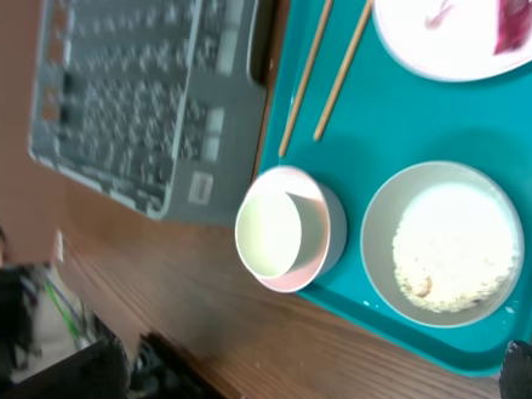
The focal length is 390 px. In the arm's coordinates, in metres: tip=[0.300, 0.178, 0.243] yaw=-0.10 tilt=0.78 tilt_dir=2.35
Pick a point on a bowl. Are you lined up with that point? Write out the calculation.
Bowl: pixel (429, 175)
Spot straight below the gripper: (509, 275)
Offset right in the picture: about -0.054 m
Offset up in the picture: about 0.074 m
Picture right, in the arm's axes = (cos(yaw), sin(yaw)) = (cos(-0.10), sin(-0.10)) = (0.995, -0.100)
Picture up, in the arm's axes = (-sin(yaw), cos(yaw)) = (0.100, 0.995)
Move = offset right * picture right + offset up * picture up = -0.054 * (0.995, -0.100) + 0.074 * (0.100, 0.995) = (-0.046, 0.079) m
Goal = tip + move = (0.300, 0.178) + (-0.046, 0.079) = (0.254, 0.257) m
Distance to move = sqrt((-0.046)^2 + 0.079^2) = 0.091 m
Lined up (within 0.02 m)? 0.091 >= 0.02, so no
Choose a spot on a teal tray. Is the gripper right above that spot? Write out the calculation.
Teal tray: pixel (513, 123)
Spot straight below the gripper: (509, 275)
Offset right in the picture: about 0.000 m
Offset up in the picture: about 0.113 m
Picture right, in the arm's axes = (cos(yaw), sin(yaw)) = (cos(-0.10), sin(-0.10)) = (0.995, -0.100)
Picture up, in the arm's axes = (-sin(yaw), cos(yaw)) = (0.100, 0.995)
Move = offset right * picture right + offset up * picture up = 0.000 * (0.995, -0.100) + 0.113 * (0.100, 0.995) = (0.011, 0.112) m
Goal = tip + move = (0.300, 0.178) + (0.011, 0.112) = (0.311, 0.290) m
Distance to move = sqrt(0.011^2 + 0.112^2) = 0.113 m
Lined up (within 0.02 m)? 0.113 >= 0.02, so no
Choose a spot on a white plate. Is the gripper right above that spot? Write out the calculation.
White plate: pixel (445, 53)
Spot straight below the gripper: (509, 275)
Offset right in the picture: about -0.048 m
Offset up in the picture: about 0.176 m
Picture right, in the arm's axes = (cos(yaw), sin(yaw)) = (cos(-0.10), sin(-0.10)) = (0.995, -0.100)
Picture up, in the arm's axes = (-sin(yaw), cos(yaw)) = (0.100, 0.995)
Move = offset right * picture right + offset up * picture up = -0.048 * (0.995, -0.100) + 0.176 * (0.100, 0.995) = (-0.030, 0.180) m
Goal = tip + move = (0.300, 0.178) + (-0.030, 0.180) = (0.270, 0.358) m
Distance to move = sqrt((-0.030)^2 + 0.180^2) = 0.182 m
Lined up (within 0.02 m)? 0.182 >= 0.02, so no
